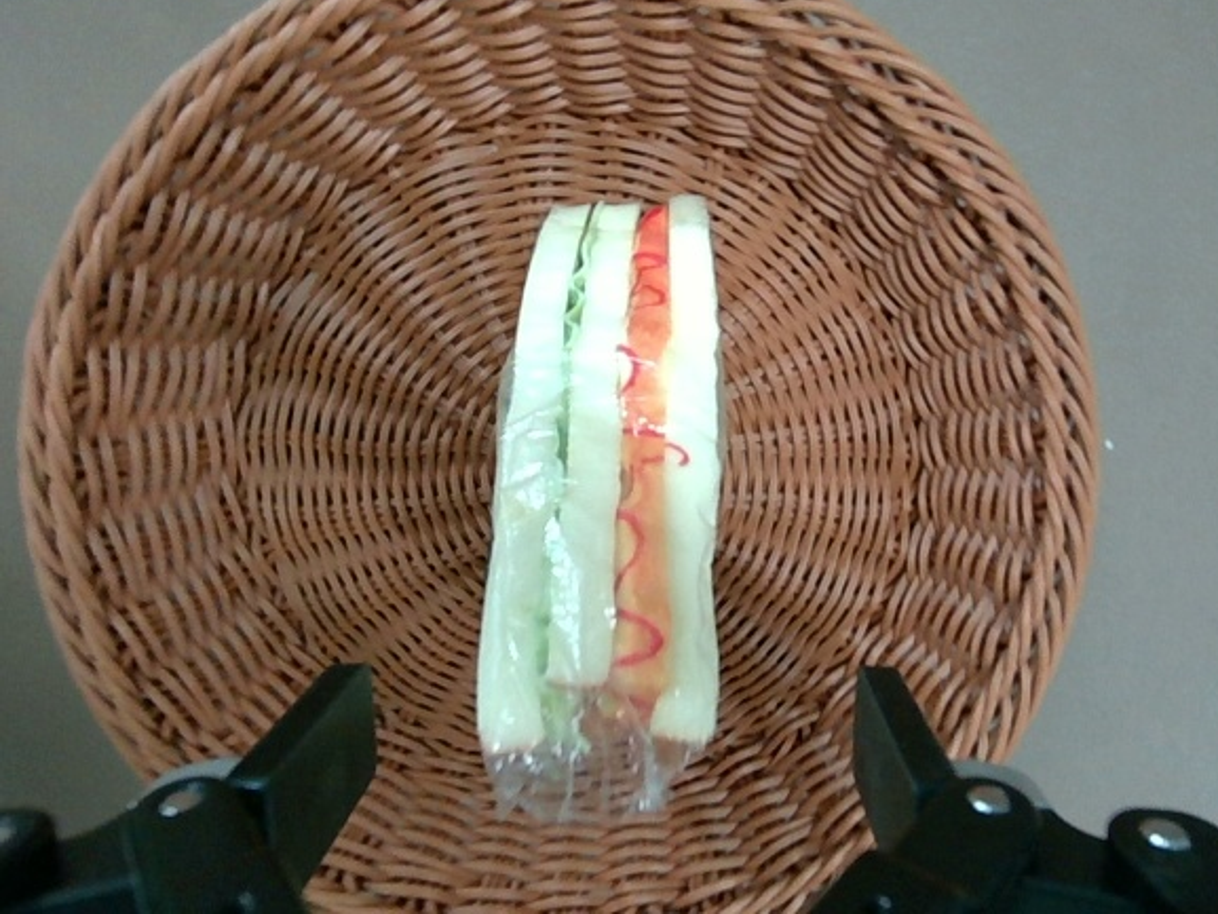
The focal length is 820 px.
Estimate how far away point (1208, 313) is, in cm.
28.0
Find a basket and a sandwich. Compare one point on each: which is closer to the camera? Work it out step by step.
Basket: pixel (235, 387), depth ≈ 25.6 cm
Sandwich: pixel (609, 494), depth ≈ 17.7 cm
Depths: 17.7 < 25.6
Answer: sandwich
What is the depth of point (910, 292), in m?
0.252
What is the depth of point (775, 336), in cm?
26.0
